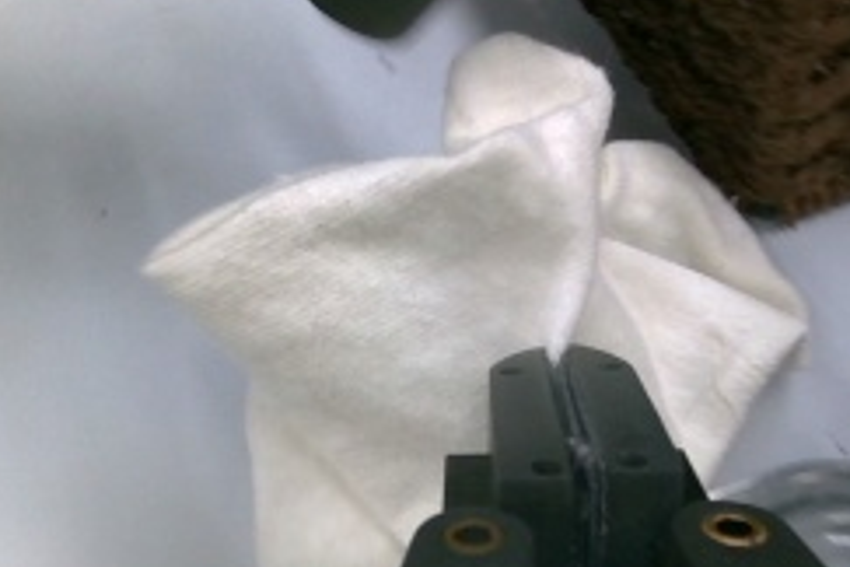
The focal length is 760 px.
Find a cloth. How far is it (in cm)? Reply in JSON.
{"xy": [390, 271], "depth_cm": 10.6}
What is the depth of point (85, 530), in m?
0.152
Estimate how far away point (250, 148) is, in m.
0.200
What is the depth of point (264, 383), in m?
0.122
